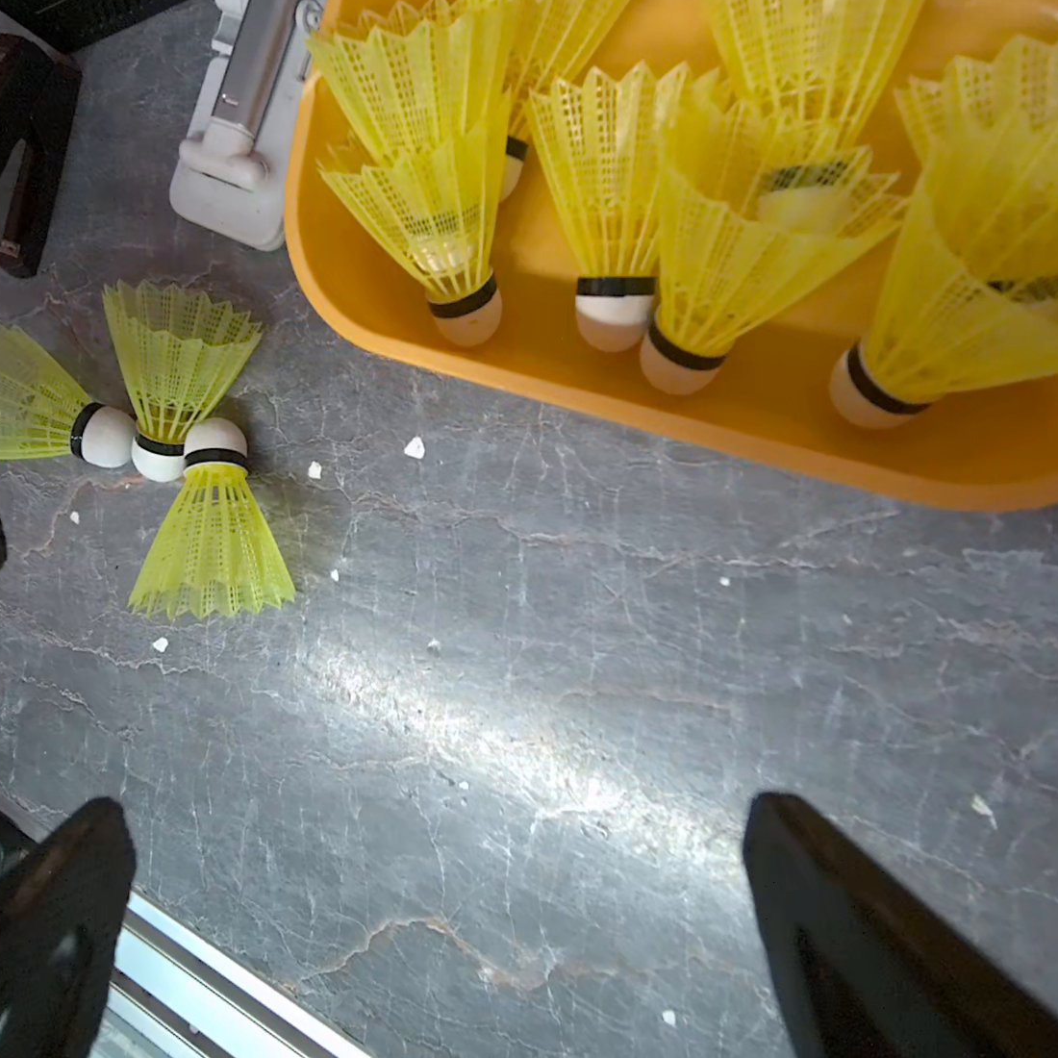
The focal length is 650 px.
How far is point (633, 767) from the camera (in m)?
0.239
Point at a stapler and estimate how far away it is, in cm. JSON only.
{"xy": [20, 90], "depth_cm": 31.6}
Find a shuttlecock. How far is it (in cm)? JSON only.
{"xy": [14, 407], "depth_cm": 29.4}
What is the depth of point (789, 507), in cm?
22.3
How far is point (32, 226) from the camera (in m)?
0.338
